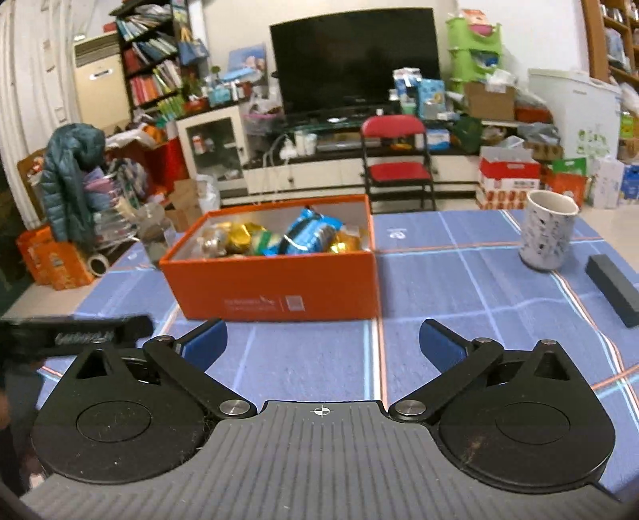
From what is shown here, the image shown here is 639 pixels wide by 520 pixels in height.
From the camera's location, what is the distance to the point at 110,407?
0.05 meters

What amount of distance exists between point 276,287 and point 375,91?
5.489ft

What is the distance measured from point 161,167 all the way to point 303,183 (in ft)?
3.21

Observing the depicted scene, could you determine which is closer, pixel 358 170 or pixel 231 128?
pixel 358 170

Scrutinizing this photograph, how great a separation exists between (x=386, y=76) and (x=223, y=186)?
1.25 metres

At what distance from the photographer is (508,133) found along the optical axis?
1.44 m

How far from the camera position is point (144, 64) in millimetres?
1679

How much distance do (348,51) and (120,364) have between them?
1.93 m

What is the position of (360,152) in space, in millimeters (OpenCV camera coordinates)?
(194, -542, 1583)

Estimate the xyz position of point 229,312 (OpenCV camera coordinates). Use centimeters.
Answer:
(-13.4, 8.6, 39.6)

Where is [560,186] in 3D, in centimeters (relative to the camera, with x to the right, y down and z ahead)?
(131.8, -36.1, 126.7)

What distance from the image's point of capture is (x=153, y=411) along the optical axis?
0.161ft

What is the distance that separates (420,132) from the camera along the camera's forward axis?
4.357 feet

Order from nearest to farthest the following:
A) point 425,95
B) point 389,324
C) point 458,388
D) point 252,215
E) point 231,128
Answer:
1. point 458,388
2. point 389,324
3. point 252,215
4. point 425,95
5. point 231,128

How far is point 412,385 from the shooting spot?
0.28m

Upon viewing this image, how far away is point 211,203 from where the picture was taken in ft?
5.62

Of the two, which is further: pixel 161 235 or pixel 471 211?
pixel 471 211

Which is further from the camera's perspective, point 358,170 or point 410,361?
point 358,170

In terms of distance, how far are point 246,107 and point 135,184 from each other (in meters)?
0.82

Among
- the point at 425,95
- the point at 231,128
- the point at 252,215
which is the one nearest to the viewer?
the point at 252,215

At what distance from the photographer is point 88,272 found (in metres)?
1.34

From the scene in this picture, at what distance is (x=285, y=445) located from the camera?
4.7 cm

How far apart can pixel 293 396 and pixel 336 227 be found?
21.9 centimetres
